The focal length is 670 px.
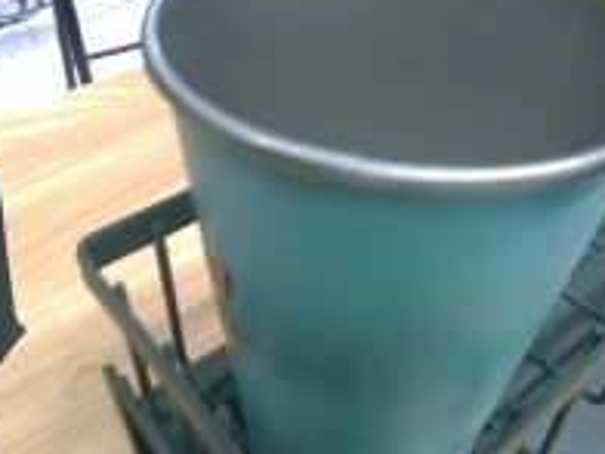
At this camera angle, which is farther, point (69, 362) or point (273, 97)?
point (69, 362)

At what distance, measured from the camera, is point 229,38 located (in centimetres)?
13.3

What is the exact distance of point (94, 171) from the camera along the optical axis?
1.085 ft

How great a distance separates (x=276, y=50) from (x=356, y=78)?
0.070 ft

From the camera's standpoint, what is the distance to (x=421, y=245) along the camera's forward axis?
88mm

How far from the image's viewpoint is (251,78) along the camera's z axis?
14.1cm

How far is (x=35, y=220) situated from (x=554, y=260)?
259mm

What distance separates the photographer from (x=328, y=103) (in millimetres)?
155

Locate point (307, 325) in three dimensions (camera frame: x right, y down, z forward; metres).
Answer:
(0.001, 0.016, 0.109)

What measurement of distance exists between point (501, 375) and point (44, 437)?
0.165 meters

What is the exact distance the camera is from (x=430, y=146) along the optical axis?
0.525 ft

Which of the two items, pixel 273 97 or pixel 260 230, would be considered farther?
pixel 273 97

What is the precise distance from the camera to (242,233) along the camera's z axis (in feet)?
0.333

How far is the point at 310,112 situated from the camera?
15.4cm

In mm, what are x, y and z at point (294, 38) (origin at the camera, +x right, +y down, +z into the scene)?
(-2, -41, 143)

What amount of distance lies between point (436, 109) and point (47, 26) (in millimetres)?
1788

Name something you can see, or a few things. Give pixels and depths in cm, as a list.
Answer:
- teal cup (412, 199): 8.1 cm

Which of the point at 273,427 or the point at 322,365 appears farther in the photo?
the point at 273,427
